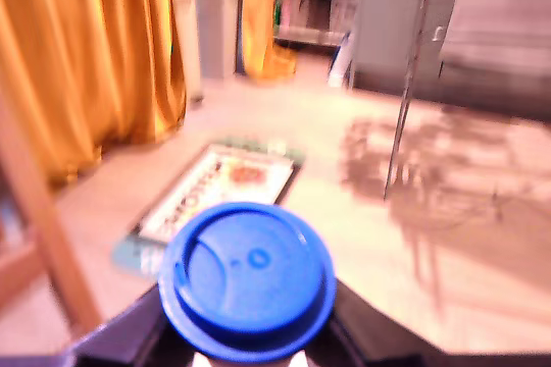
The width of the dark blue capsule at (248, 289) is 4 cm.
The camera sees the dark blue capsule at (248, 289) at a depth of 9 cm.
